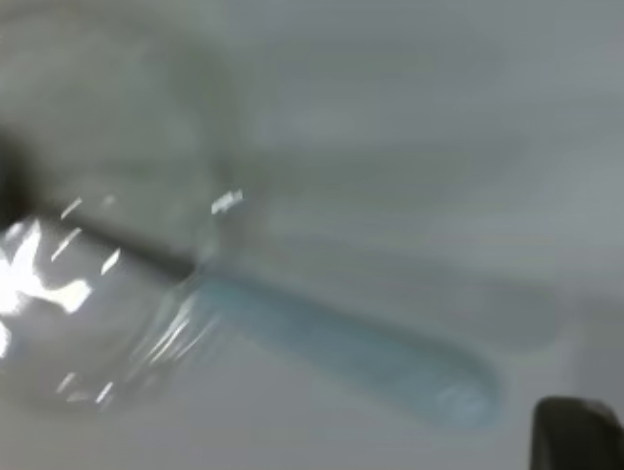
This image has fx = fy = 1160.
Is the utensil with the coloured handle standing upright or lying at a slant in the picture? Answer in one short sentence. It is lying at a slant in the picture.
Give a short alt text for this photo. Blurry blue-handled utensil and shiny clear object
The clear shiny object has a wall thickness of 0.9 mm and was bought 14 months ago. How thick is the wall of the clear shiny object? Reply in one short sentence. Its wall is 0.9 mm thick.
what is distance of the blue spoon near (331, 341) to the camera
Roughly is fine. ~24 cm
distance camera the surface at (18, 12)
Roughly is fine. ~25 cm
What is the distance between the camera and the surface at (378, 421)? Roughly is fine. ~24 cm
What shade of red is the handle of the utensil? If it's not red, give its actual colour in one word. Blue
